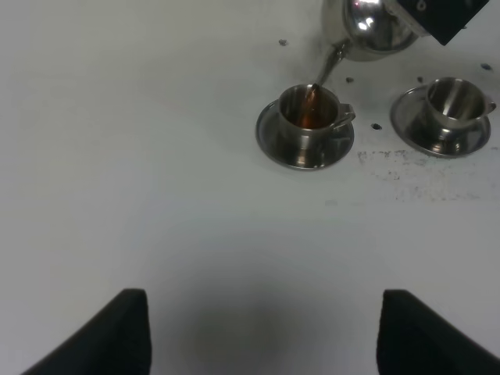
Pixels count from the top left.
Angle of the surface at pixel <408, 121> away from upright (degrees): 60
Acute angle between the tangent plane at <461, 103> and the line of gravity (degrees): 31
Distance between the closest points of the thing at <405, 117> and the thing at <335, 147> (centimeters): 4
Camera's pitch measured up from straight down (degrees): 35
